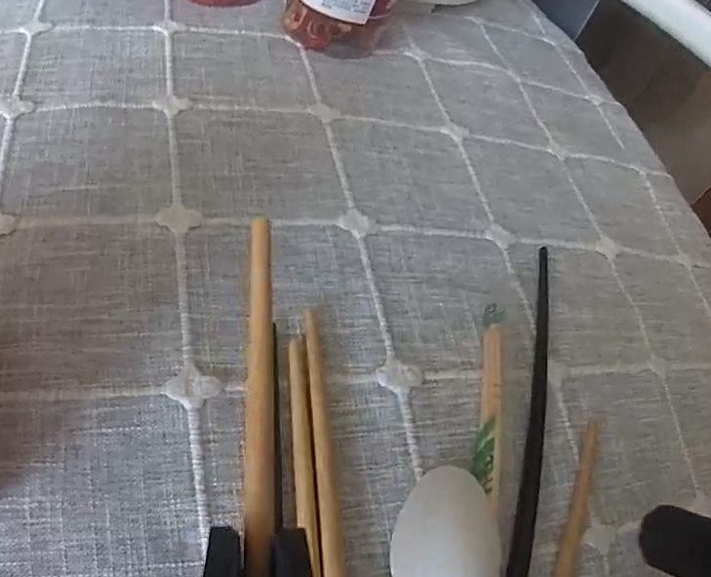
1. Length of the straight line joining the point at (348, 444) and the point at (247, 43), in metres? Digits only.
0.224
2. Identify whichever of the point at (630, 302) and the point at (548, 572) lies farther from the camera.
point at (630, 302)
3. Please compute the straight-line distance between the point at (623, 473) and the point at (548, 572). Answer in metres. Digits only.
0.061
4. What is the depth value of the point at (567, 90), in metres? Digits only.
0.394
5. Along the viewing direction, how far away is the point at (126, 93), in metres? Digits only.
0.254
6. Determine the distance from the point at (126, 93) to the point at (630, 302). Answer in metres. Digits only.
0.263
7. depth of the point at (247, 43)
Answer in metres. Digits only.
0.305
